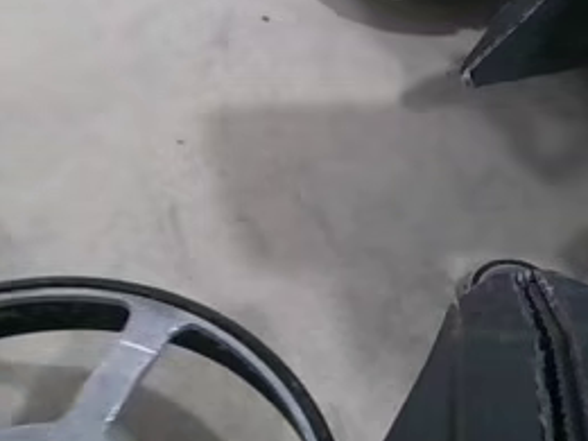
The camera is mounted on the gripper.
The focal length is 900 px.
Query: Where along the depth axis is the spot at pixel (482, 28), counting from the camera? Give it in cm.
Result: 24.0 cm from the camera.
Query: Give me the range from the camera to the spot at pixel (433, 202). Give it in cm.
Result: I'd estimate 19.6 cm.
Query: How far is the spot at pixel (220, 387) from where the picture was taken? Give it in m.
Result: Its depth is about 0.163 m.
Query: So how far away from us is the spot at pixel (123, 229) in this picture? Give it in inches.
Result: That's 7.4 in.
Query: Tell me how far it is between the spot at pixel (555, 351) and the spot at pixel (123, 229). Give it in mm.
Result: 127 mm
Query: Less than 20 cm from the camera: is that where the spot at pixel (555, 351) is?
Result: Yes
